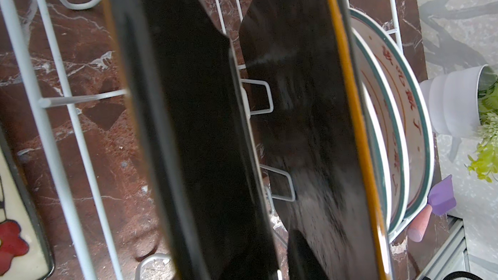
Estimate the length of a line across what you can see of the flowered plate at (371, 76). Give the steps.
Actual size ≈ 10.3 cm
Edge pixels: (369, 47), (403, 217)
Size in the image = √((403 - 369)² + (217 - 47)²) = 173 px
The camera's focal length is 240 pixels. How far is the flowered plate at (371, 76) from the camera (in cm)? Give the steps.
Distance = focal length × actual size / size in the image = 240 × 10.3 / 173 = 14.3 cm
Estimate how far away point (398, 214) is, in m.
0.155
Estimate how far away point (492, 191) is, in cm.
56.7
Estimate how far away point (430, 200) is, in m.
0.527
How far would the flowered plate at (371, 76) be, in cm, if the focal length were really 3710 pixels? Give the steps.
Distance = focal length × actual size / size in the image = 3710 × 10.3 / 173 = 220.9 cm
